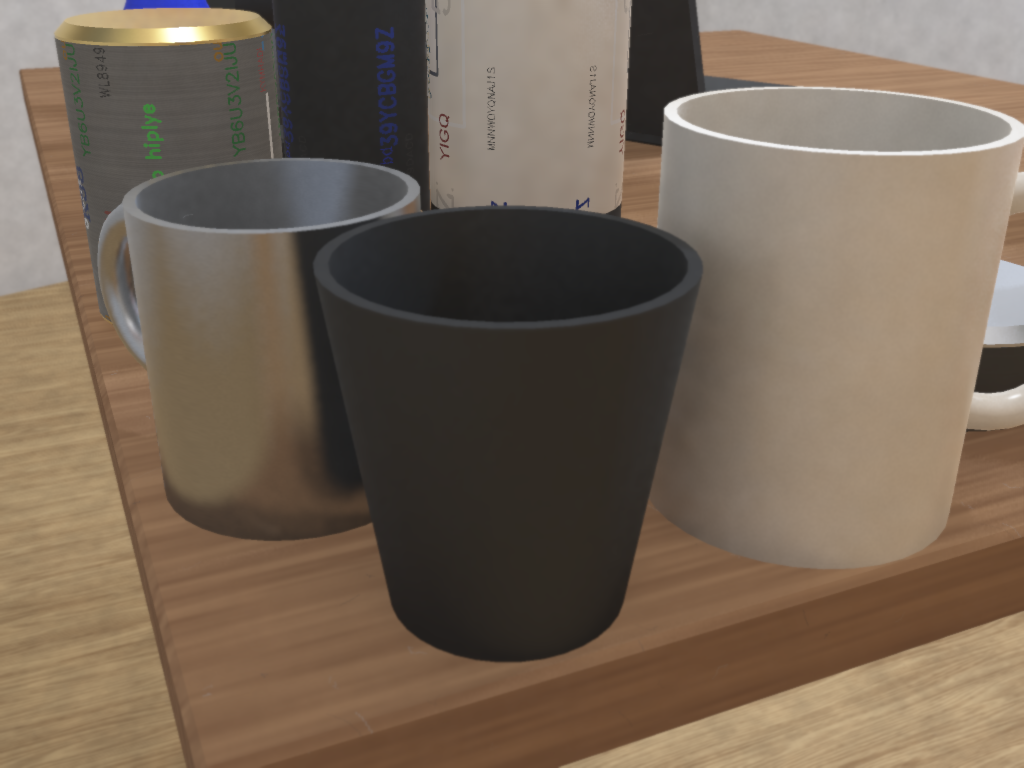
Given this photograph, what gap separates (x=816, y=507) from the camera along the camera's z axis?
0.261 meters

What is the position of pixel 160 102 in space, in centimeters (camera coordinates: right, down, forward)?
(-11.7, -9.3, 36.0)

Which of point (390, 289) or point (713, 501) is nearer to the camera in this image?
point (390, 289)

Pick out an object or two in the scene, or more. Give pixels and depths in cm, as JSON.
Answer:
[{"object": "mug", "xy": [245, 336], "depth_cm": 25.5}]

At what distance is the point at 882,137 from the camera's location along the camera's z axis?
0.975 feet

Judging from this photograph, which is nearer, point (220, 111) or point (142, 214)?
point (142, 214)

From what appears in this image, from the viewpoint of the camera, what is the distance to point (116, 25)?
0.361 m

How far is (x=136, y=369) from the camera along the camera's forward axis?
0.376 metres

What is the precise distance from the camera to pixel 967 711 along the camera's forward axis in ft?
5.189

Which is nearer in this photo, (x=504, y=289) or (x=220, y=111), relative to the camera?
(x=504, y=289)

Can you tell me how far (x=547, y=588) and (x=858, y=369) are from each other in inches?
3.42

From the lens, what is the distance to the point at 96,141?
370 mm

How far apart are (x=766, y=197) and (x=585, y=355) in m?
0.068

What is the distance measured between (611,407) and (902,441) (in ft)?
0.292

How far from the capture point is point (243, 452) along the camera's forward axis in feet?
0.880

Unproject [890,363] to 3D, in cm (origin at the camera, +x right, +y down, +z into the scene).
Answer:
(8.6, -0.5, 24.6)

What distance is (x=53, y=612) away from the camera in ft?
5.857

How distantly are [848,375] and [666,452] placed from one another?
55mm
